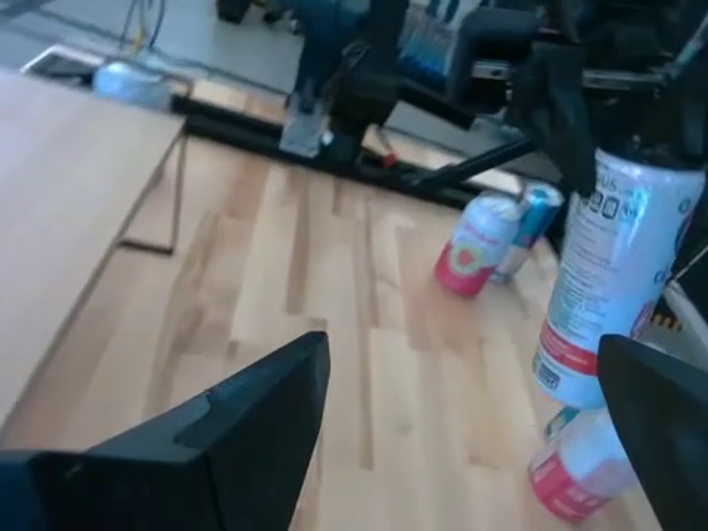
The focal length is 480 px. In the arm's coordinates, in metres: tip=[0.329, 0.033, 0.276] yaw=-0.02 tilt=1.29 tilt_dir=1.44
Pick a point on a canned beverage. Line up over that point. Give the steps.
Canned beverage: pixel (605, 273)
Spot straight below the gripper: below the image
Gap right in the image ≈ 0.108 m
Gap up in the image ≈ 0.128 m
Image right, in the arm's axes = (cos(yaw), sin(yaw)) = (cos(-0.02), sin(-0.02)) = (1.000, -0.020)
Image up, in the arm's axes = (-sin(yaw), cos(yaw)) = (0.020, 1.000)
Move = gap right · image right + gap up · image up = 0.108 · (1.000, -0.020) + 0.128 · (0.020, 1.000) = (0.111, 0.126) m
Target = tip + move = (0.329, 0.033) + (0.111, 0.126) = (0.440, 0.159) m
Length of the move = √(0.111² + 0.126²) = 0.168 m
Lined up to begin with (within 0.02 m)? 0.168 ≥ 0.02, so no
